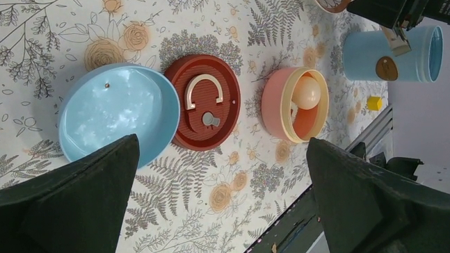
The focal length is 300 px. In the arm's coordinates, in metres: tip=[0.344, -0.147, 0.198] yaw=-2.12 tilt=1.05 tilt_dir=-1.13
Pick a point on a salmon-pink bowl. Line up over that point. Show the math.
Salmon-pink bowl: at (290, 126)
Spot straight below the gripper: (95, 119)
Offset right in the picture ≈ 0.250 m
Offset up in the picture ≈ -0.024 m
Picture right, in the arm's axes = (cos(yaw), sin(yaw)) = (cos(-2.12), sin(-2.12)) = (-0.522, -0.853)
Picture up, in the arm's axes = (-sin(yaw), cos(yaw)) = (0.853, -0.522)
Move = offset right × picture right + offset up × picture up = 0.250 × (-0.522, -0.853) + (-0.024) × (0.853, -0.522) = (-0.151, -0.201) m
Target = tip + move = (0.344, -0.147) + (-0.151, -0.201) = (0.193, -0.348) m
Length of the move = √((-0.151)² + (-0.201)²) = 0.251 m
Lined up before the move (within 0.02 m)? 0.251 ≥ 0.02, so no
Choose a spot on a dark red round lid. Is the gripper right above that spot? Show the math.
Dark red round lid: at (200, 75)
Spot straight below the gripper: (95, 119)
Offset right in the picture ≈ 0.118 m
Offset up in the picture ≈ 0.044 m
Picture right, in the arm's axes = (cos(yaw), sin(yaw)) = (cos(-2.12), sin(-2.12)) = (-0.522, -0.853)
Picture up, in the arm's axes = (-sin(yaw), cos(yaw)) = (0.853, -0.522)
Move = offset right × picture right + offset up × picture up = 0.118 × (-0.522, -0.853) + 0.044 × (0.853, -0.522) = (-0.024, -0.124) m
Target = tip + move = (0.344, -0.147) + (-0.024, -0.124) = (0.320, -0.271) m
Length of the move = √((-0.024)² + (-0.124)²) = 0.126 m
Lined up (within 0.02 m)? 0.126 ≥ 0.02, so no
